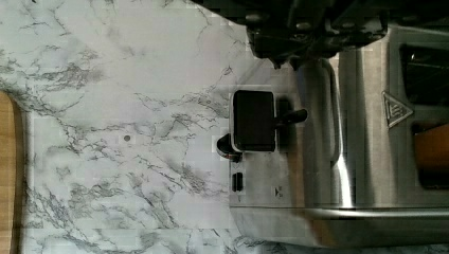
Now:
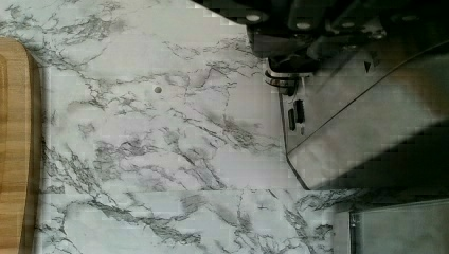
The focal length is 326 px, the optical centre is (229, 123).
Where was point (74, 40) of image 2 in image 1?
[54, 87]
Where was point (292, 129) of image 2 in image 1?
[234, 190]
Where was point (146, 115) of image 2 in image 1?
[115, 161]
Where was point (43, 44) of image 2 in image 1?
[26, 90]
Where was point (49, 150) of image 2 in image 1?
[30, 190]
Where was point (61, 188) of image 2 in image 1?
[40, 224]
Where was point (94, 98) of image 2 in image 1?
[71, 144]
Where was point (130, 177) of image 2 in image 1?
[99, 215]
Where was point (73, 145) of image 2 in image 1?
[51, 186]
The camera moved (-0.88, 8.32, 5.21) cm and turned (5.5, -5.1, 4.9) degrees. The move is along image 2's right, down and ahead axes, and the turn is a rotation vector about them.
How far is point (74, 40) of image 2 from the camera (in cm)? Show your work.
Same point in image 1: (54, 87)
Lens distortion: small
Without the rotation = (54, 87) rotated by (-5.5, 5.1, -4.9) degrees = (89, 132)
Disparity in y = 132 - 40 = 92 px
Pixels from centre = 132 - 123 = 9 px
Depth = (focal length · move down - pixels from centre · move ahead) / disparity = (326 · 8.32 - 9 · 5.21) / 92 = (2712.32 - 46.89) / 92 = 2665.43 / 92 = 29.0 cm
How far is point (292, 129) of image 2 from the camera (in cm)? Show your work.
Same point in image 1: (234, 190)
Lens distortion: small
Without the rotation = (234, 190) rotated by (-5.5, 5.1, -4.9) degrees = (271, 222)
Disparity in y = 222 - 129 = 93 px
Pixels from centre = 222 - 123 = 99 px
Depth = (focal length · move down - pixels from centre · move ahead) / disparity = (326 · 8.32 - 99 · 5.21) / 93 = (2712.32 - 515.79) / 93 = 2196.53 / 93 = 23.6 cm
